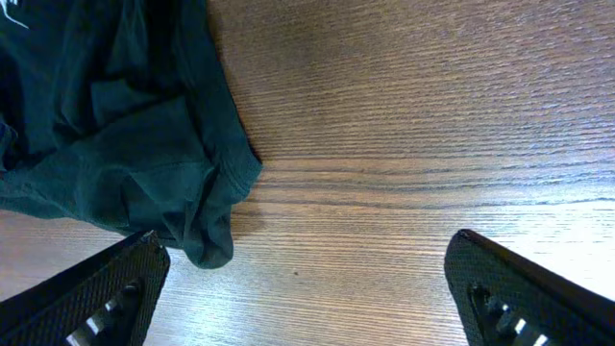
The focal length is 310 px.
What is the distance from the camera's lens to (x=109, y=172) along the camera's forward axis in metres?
0.180

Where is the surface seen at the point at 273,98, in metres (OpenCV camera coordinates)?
(-0.019, -0.044, 0.187)

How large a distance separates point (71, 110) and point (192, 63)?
9.9 cm

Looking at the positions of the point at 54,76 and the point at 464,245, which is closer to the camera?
the point at 464,245

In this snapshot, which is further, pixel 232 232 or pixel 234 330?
pixel 234 330

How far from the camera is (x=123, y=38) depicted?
19.7 centimetres

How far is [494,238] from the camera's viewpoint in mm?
166

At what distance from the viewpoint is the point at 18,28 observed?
0.692 feet

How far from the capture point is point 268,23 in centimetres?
17.7

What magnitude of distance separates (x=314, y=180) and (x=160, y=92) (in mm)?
110

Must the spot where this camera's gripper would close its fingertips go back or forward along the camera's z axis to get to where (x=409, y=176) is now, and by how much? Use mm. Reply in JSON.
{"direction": "forward", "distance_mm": 78}

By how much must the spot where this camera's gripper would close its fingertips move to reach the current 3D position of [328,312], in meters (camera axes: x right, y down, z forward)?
(0.016, 0.061, 0.115)

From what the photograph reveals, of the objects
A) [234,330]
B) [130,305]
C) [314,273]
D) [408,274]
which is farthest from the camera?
[234,330]

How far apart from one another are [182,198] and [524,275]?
17.6 cm

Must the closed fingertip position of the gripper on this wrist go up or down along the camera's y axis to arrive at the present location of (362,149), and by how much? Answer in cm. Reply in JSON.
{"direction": "up", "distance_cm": 4.8}

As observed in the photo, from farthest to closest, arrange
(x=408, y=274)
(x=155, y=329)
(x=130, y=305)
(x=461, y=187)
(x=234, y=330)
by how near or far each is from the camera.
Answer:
(x=155, y=329), (x=234, y=330), (x=408, y=274), (x=461, y=187), (x=130, y=305)

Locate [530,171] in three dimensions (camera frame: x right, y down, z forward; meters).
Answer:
(0.113, 0.000, 0.154)

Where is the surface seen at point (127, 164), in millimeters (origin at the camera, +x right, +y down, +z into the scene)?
(-101, -4, 177)

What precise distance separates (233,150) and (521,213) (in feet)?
0.530

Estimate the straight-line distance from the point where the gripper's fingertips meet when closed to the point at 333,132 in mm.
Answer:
105

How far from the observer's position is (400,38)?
6.23 inches

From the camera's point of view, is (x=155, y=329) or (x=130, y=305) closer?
(x=130, y=305)

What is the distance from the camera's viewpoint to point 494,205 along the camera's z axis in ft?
0.534

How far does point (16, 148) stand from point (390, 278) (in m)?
0.306

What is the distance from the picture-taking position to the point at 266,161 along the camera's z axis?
0.650ft

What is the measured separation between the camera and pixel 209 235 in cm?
19.1

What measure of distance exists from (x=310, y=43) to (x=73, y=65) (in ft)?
0.527
